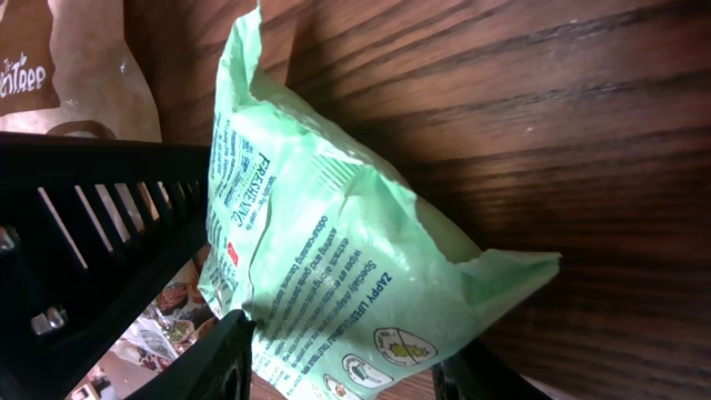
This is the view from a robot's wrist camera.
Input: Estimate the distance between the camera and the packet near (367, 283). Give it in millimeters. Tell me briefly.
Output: It's 68 millimetres away.
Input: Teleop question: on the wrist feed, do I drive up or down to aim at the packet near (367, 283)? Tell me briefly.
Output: The answer is up.
